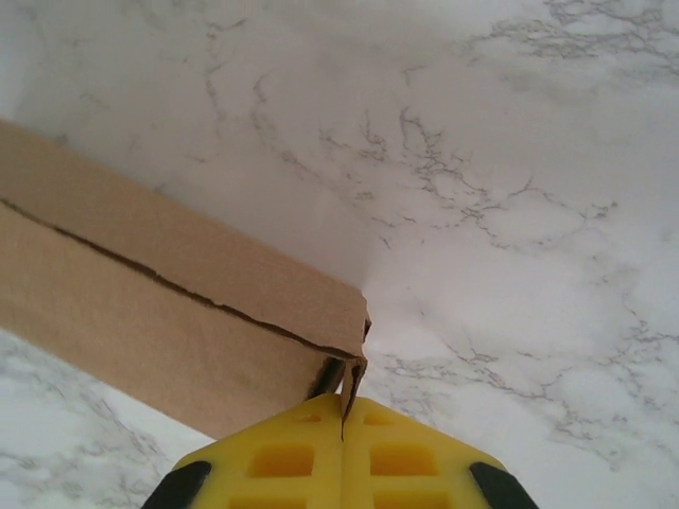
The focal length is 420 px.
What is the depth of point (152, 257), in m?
0.267
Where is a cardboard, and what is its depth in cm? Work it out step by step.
Pixel: (213, 328)
Endpoints: (115, 386), (199, 215)
Apparent size = √((199 - 115)² + (386 - 215)²) = 191 px
Actual size ≈ 13.0 cm
Distance from the camera = focal length · actual size / apparent size = 420 · 13.0 / 191 = 28.6 cm
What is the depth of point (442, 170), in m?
0.272
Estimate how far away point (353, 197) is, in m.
0.278
